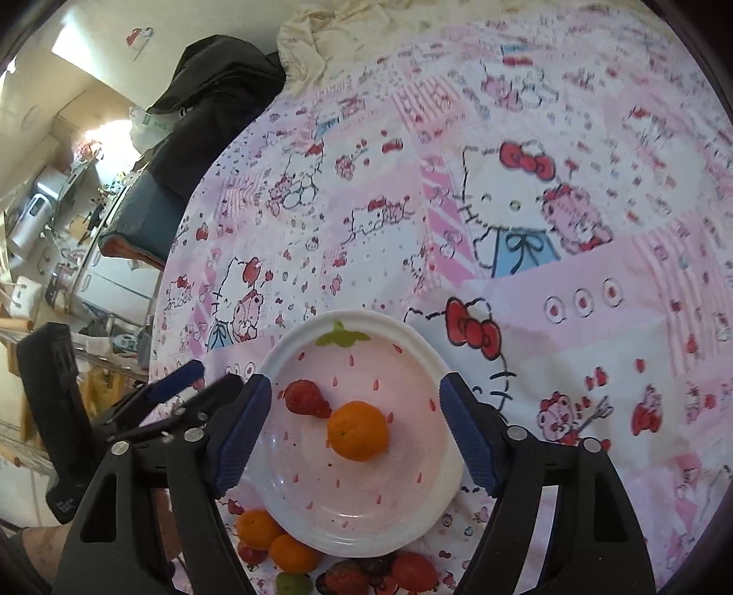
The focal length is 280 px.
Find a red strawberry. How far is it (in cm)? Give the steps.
Position in the image: (305, 398)
Opposite edges: (283, 393), (327, 401)
Apparent span = sqrt((327 - 283)^2 + (401 - 393)^2) = 45 px
Physical span: about 3.8 cm
Depth = focal length * physical span / apparent span = 280 * 3.8 / 45 = 23.6 cm
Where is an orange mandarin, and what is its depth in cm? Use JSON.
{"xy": [358, 429], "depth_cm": 17.4}
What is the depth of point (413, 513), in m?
0.149
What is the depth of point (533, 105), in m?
0.194
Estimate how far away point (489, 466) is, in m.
0.063
